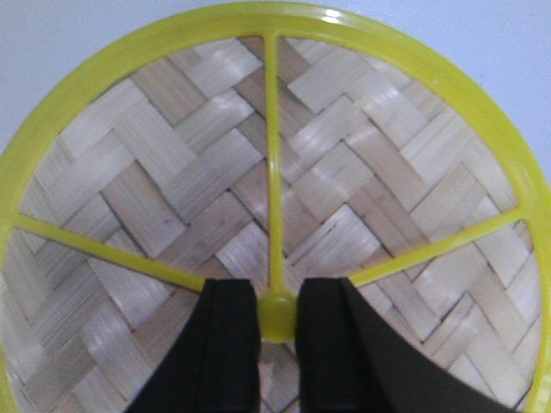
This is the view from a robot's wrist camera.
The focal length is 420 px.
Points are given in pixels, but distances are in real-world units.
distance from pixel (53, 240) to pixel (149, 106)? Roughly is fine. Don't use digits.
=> Six centimetres.
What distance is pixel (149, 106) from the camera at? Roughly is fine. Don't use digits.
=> Sixteen centimetres.
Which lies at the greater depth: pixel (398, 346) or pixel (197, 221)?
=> Pixel (197, 221).
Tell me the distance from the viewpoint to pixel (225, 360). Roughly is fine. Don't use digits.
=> Eight centimetres.
